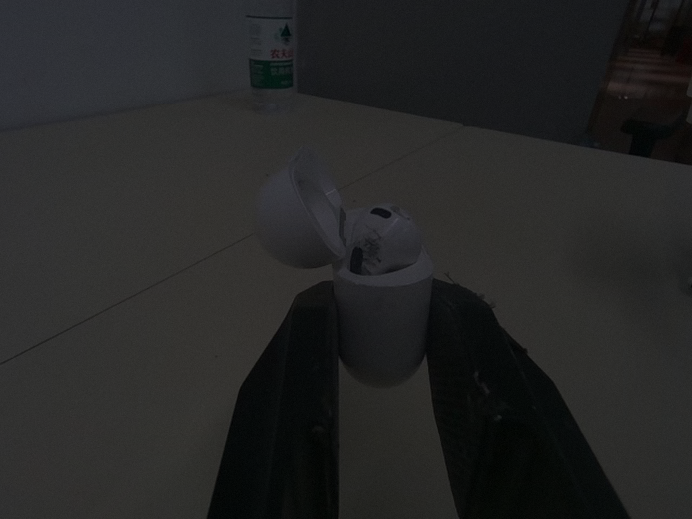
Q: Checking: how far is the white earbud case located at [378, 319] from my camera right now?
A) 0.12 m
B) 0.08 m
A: B) 0.08 m
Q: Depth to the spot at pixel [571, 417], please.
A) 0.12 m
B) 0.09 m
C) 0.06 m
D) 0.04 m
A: C) 0.06 m
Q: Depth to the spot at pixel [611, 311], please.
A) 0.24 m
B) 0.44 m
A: A) 0.24 m
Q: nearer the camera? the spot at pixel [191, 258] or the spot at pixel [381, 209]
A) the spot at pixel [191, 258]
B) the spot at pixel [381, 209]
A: B) the spot at pixel [381, 209]
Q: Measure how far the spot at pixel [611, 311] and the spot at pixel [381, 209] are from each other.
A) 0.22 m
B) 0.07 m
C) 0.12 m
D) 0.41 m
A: A) 0.22 m
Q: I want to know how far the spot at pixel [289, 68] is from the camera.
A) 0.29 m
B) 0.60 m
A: B) 0.60 m
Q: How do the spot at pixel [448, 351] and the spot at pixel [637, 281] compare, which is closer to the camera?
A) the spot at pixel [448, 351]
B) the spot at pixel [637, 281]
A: A) the spot at pixel [448, 351]
